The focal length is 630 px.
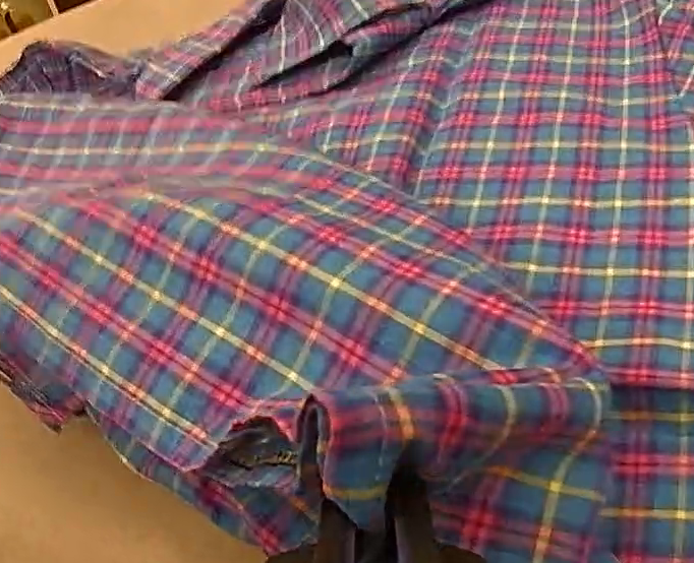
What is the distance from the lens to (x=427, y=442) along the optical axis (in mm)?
119

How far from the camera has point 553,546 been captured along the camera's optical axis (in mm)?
135

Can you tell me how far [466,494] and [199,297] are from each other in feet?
0.317

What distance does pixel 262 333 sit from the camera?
0.174m

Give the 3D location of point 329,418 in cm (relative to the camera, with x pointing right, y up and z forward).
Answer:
(-0.3, -2.5, 11.3)

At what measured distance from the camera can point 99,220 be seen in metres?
0.208

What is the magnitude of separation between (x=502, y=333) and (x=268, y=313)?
64 mm

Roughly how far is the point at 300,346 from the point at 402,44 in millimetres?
240

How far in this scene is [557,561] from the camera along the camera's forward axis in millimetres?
134

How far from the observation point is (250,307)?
17.8 centimetres

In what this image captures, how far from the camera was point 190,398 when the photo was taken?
170 mm

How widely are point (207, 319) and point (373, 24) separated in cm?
22.8

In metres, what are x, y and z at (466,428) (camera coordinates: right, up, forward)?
(0.024, -0.029, 0.123)

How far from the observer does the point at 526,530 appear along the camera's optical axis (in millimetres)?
136

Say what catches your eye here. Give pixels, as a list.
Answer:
- plaid shirt [563, 164]
